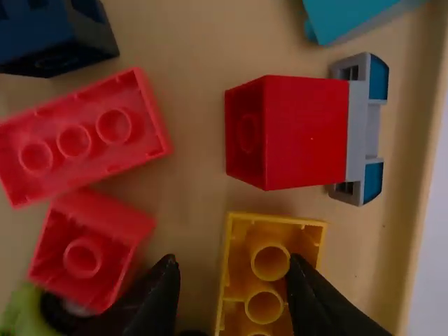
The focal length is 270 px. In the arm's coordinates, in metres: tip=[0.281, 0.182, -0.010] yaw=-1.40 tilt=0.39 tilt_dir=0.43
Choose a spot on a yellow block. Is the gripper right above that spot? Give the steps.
Yellow block: at (236, 234)
Spot straight below the gripper: (232, 265)
Gap right in the picture ~ 0.002 m
Gap up in the picture ~ 0.011 m
Picture right, in the arm's axes = (cos(yaw), sin(yaw)) = (cos(-1.40), sin(-1.40)) = (0.170, -0.985)
Picture up, in the arm's axes = (-sin(yaw), cos(yaw)) = (0.985, 0.170)
Move = gap right * picture right + gap up * picture up = 0.002 * (0.170, -0.985) + 0.011 * (0.985, 0.170) = (0.011, 0.000) m
New position = tip + move = (0.281, 0.182) + (0.011, 0.000) = (0.292, 0.182) m
Distance to move = sqrt(0.011**2 + 0.000**2) = 0.011 m
Lined up (within 0.02 m)? 0.011 < 0.02, so yes
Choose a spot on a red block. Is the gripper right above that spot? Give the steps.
Red block: at (308, 132)
Spot straight below the gripper: (232, 265)
Gap right in the picture ~ 0.024 m
Gap up in the picture ~ 0.047 m
Picture right, in the arm's axes = (cos(yaw), sin(yaw)) = (cos(-1.40), sin(-1.40)) = (0.170, -0.985)
Picture up, in the arm's axes = (-sin(yaw), cos(yaw)) = (0.985, 0.170)
Move = gap right * picture right + gap up * picture up = 0.024 * (0.170, -0.985) + 0.047 * (0.985, 0.170) = (0.050, -0.016) m
New position = tip + move = (0.281, 0.182) + (0.050, -0.016) = (0.331, 0.166) m
Distance to move = sqrt(0.050**2 + (-0.016)**2) = 0.052 m
Lined up (within 0.02 m)? 0.052 >= 0.02, so no
